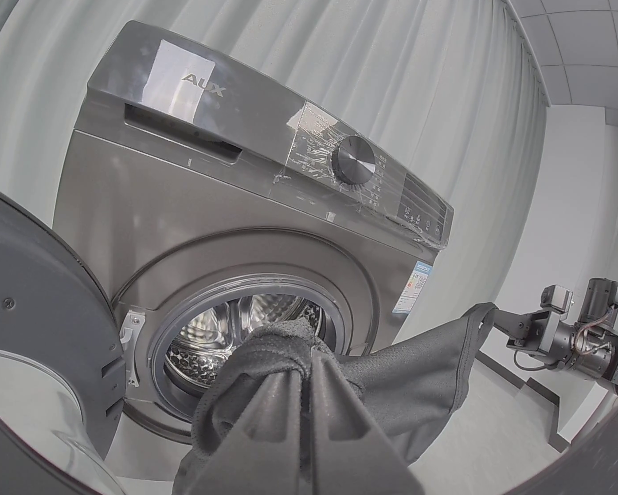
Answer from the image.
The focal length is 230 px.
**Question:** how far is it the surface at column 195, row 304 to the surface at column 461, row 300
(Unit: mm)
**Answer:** About 1873 millimeters

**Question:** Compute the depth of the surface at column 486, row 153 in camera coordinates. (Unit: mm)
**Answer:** About 1126 millimeters

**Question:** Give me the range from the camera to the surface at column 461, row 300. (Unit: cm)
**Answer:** About 156.1 centimeters

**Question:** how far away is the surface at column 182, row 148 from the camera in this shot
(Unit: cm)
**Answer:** About 19.2 centimeters

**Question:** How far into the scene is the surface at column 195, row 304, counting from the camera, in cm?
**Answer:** About 25.7 centimeters

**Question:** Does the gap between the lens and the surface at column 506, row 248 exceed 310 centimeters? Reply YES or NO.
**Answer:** NO

